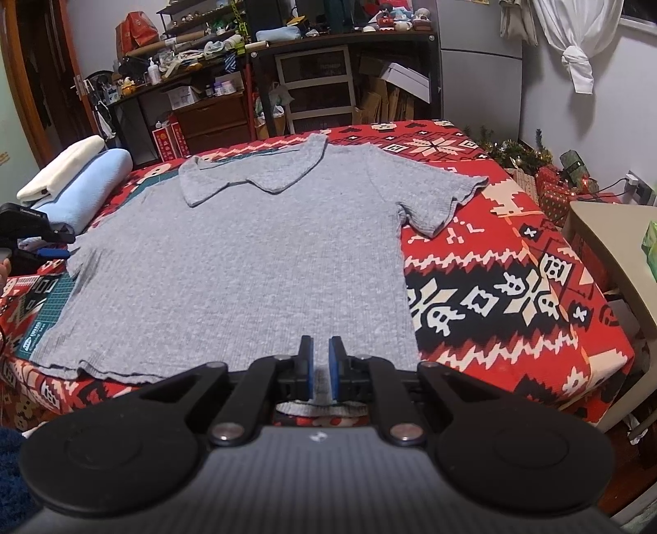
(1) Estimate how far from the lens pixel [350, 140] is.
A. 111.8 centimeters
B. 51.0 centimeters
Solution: B.
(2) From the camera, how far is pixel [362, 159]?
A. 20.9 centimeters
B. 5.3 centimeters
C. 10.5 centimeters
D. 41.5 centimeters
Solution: D.
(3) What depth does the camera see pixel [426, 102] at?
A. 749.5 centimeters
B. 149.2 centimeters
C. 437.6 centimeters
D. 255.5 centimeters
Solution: B.
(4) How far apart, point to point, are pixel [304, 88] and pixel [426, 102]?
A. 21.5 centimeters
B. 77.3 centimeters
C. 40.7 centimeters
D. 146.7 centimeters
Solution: B.
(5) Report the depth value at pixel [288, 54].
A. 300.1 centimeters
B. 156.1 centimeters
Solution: B.
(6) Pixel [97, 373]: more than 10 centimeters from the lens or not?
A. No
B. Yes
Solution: B.
